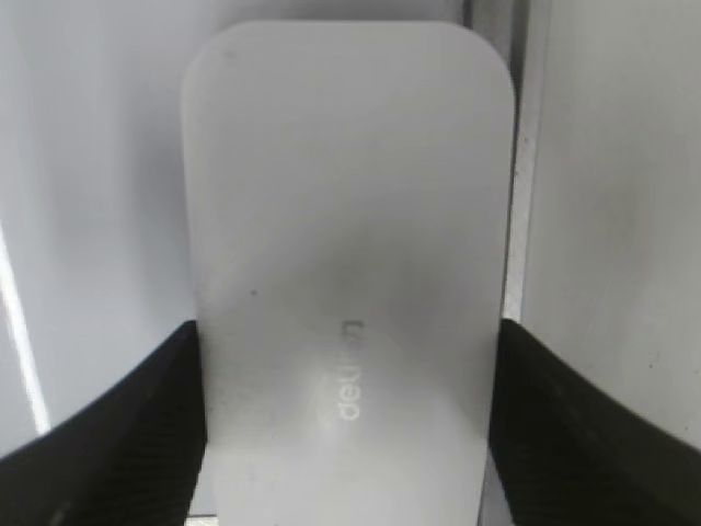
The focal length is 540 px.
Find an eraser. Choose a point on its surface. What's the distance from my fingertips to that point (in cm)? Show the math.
Where the fingertips would meet: at (347, 355), depth: about 12.1 cm
Eraser: at (345, 219), depth: about 10.0 cm
Forward = object depth - fingertip depth = 10.0 - 12.1 = -2.1 cm
Right of the fingertips: about 0.0 cm
Down from the fingertips: about -3.0 cm
Total distance = sqrt(forward^2 + right^2 + down^2) = sqrt((-2.1)^2 + 0.0^2 + (-3.0)^2) = 3.7 cm
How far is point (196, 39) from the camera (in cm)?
13.0
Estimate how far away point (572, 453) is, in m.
0.08
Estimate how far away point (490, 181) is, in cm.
10.0
